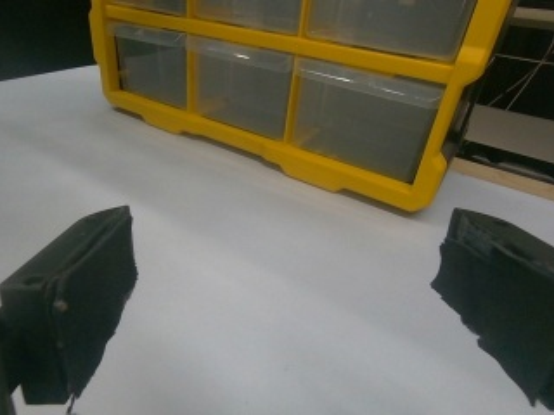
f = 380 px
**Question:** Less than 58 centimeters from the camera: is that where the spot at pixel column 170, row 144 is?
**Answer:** Yep.

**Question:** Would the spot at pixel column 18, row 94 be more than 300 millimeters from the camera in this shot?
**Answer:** Yep.

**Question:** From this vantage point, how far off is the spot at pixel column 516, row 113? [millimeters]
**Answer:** 1839 millimeters.

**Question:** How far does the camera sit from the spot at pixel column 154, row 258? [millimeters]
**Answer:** 242 millimeters.

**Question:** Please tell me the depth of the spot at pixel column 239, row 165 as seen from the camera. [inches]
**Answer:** 14.5 inches.

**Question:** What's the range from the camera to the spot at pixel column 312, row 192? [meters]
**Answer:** 0.337 meters.

